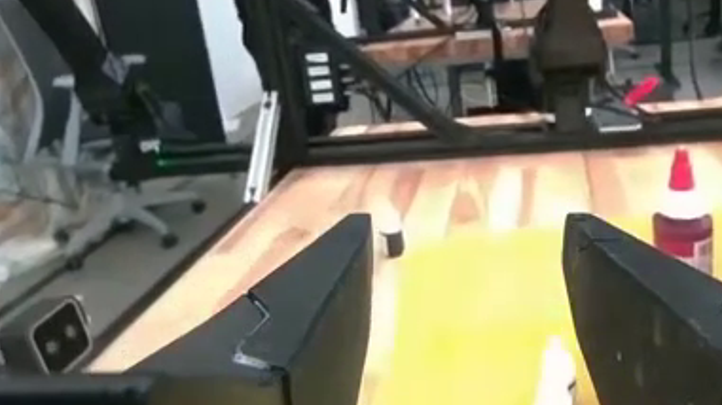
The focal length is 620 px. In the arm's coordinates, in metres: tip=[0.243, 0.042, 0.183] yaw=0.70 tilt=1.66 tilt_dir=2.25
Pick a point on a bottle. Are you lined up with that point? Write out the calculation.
Bottle: at (683, 228)
Where the gripper would land, going straight down: below the image
Offset right in the image ~ 0.126 m
Offset up in the image ~ 0.236 m
Image right, in the arm's axes = (cos(yaw), sin(yaw)) = (cos(0.70), sin(0.70)) = (0.765, 0.644)
Image up, in the arm's axes = (-sin(yaw), cos(yaw)) = (-0.644, 0.765)
Move = offset right * image right + offset up * image up = 0.126 * (0.765, 0.644) + 0.236 * (-0.644, 0.765) = (-0.056, 0.262) m
New position = tip + move = (0.243, 0.042) + (-0.056, 0.262) = (0.187, 0.304) m
Length of the move = sqrt((-0.056)**2 + 0.262**2) = 0.268 m
Lined up (within 0.02 m)? 0.268 >= 0.02, so no
